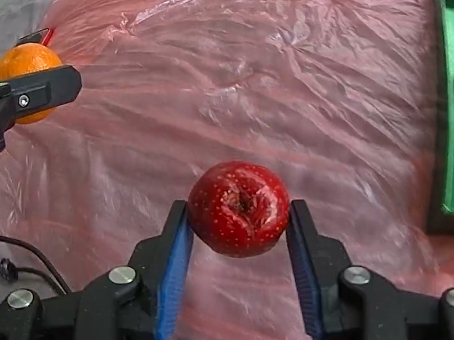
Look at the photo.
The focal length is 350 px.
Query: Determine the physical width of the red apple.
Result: 3.1 centimeters
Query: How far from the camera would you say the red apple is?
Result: 9.7 centimeters
